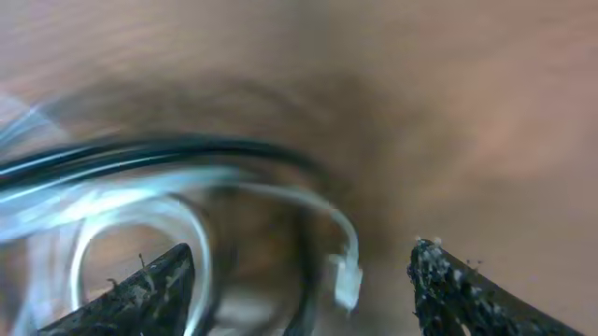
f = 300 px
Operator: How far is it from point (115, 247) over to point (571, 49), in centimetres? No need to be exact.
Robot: Point (115, 247) and point (571, 49) sit about 25 cm from each other.
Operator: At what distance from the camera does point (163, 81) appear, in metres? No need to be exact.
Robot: The distance from the camera to point (163, 81) is 0.16 m.
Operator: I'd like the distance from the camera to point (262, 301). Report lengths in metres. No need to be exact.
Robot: Point (262, 301) appears at a camera distance of 0.13 m.
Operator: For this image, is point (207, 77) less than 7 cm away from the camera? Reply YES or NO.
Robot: NO.
